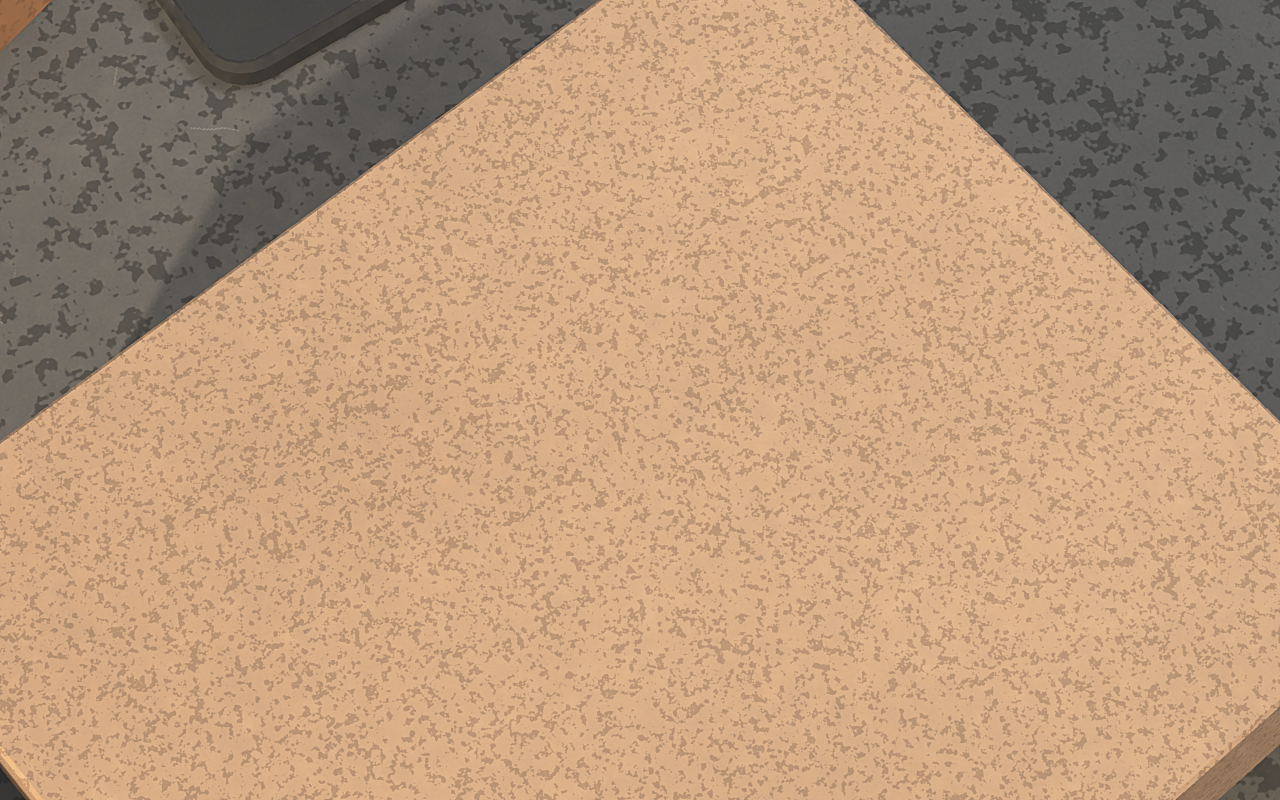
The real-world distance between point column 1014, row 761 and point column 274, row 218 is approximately 0.20 meters.
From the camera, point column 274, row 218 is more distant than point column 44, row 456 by 0.10 meters.
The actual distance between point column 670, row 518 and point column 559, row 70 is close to 0.09 meters.
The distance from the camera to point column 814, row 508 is 0.49 meters.
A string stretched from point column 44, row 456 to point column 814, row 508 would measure 0.13 meters.
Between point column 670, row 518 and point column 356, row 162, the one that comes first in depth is point column 670, row 518.
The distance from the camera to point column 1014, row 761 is 0.48 meters.
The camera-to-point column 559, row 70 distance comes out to 0.53 meters.
